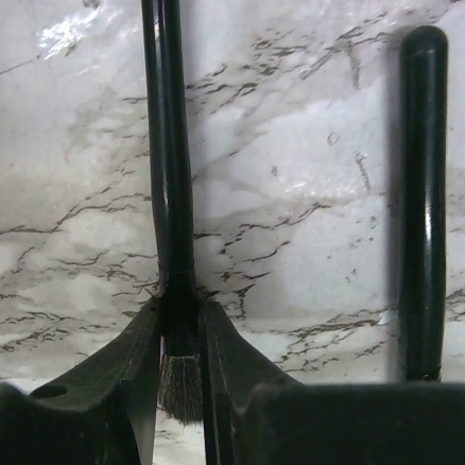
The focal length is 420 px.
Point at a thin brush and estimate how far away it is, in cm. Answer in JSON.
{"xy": [179, 395], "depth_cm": 16.9}
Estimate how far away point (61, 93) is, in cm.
11.6
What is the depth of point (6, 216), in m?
0.136
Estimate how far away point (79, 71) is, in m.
0.113
